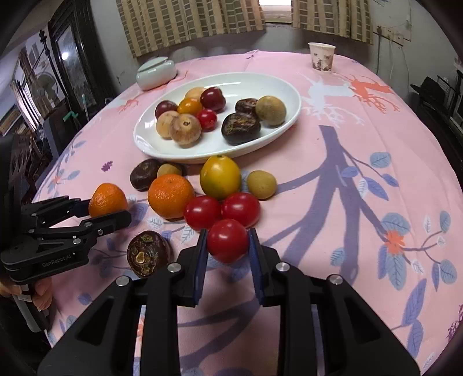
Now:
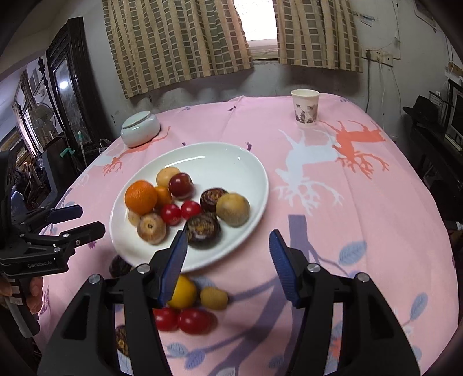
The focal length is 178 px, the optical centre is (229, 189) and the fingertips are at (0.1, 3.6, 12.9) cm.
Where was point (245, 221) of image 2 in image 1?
[282, 123]
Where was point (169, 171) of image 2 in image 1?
[199, 90]
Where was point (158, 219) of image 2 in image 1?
[194, 119]
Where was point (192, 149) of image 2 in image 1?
[217, 78]
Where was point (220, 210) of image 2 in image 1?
[261, 107]
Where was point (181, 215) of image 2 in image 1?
[217, 118]
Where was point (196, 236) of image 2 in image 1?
[238, 128]
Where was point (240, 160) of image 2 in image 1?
[268, 84]
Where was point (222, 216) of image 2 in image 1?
[263, 113]
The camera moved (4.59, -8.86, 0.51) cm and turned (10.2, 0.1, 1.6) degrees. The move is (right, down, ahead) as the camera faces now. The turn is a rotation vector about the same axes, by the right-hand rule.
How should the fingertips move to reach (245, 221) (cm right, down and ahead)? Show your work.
Same point in image 1: (282, 123)
Lens distortion: too large to triangulate
Depth ≈ 21.7 cm
Right of the camera = (x - centre x) · depth / focal length = (245 - 229) · 21.7 / 178 = 2.0 cm
Down from the camera = (y - centre y) · depth / focal length = (221 - 189) · 21.7 / 178 = 3.9 cm
From the fingertips = (right, down, depth) - fingertips = (2.0, 3.9, 21.7) - (0.1, 3.6, 12.9) = (1.9, 0.3, 8.8) cm
Is that point where the fingertips would close? no
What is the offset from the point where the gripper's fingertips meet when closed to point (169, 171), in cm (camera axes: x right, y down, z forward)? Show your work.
Same point in image 1: (199, 90)
Lens distortion: too large to triangulate
Depth ≈ 28.8 cm
Right of the camera ≈ -10.0 cm
Down from the camera ≈ -2.9 cm
From the fingertips = (right, down, depth) - fingertips = (-10.0, -2.9, 28.8) - (0.1, 3.6, 12.9) = (-10.1, -6.5, 15.9) cm
Is that point where the fingertips would close? no
